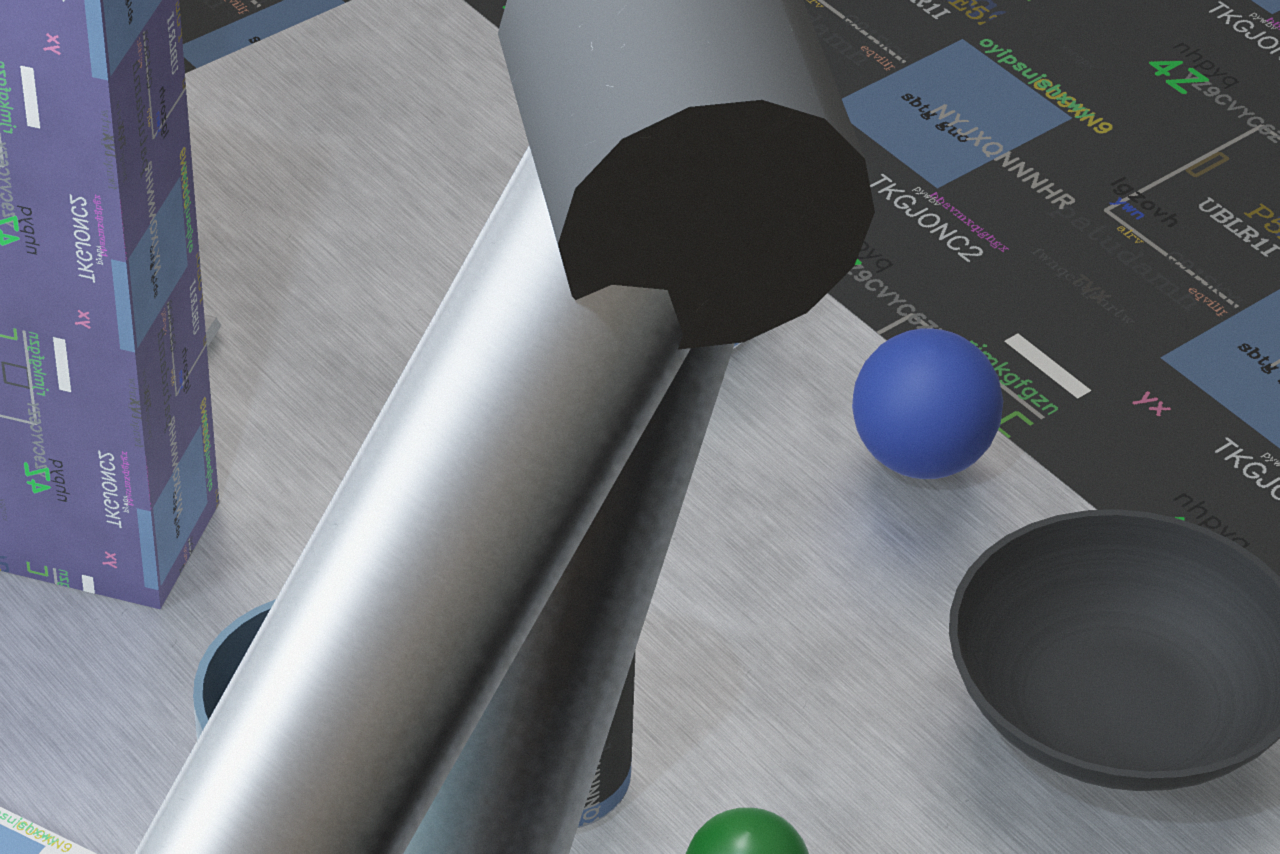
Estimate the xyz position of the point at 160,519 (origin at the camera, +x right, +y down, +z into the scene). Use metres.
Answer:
(-0.171, 0.033, 1.258)

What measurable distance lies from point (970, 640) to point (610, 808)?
0.144 m

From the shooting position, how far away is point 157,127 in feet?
3.829

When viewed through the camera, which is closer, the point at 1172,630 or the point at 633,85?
the point at 633,85

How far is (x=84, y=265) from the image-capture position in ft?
3.848

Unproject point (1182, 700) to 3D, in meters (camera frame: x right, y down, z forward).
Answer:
(0.193, 0.098, 1.256)

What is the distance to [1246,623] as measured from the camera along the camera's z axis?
4.150 feet

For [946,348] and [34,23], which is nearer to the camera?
[34,23]

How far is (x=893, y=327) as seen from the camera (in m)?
2.345

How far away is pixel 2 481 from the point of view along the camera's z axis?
1.259 metres

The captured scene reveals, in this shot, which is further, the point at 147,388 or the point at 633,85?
the point at 147,388

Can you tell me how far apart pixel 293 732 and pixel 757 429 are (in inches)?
26.69

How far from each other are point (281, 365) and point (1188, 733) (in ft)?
1.257

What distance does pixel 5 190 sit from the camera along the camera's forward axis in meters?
1.160

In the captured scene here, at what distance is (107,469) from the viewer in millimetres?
1238

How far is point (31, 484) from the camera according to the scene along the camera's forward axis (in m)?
1.255

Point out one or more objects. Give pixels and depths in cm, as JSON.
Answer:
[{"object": "bowl", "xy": [1123, 648], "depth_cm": 127.4}]

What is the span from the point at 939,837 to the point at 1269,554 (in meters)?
1.030
